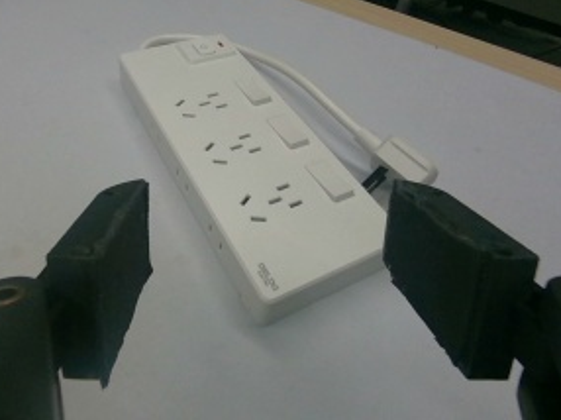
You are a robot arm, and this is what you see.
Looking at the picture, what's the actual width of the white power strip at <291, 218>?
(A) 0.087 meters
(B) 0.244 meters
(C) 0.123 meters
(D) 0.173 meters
(A)
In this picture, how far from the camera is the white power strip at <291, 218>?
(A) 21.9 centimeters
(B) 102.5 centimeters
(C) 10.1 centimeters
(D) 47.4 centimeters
(A)
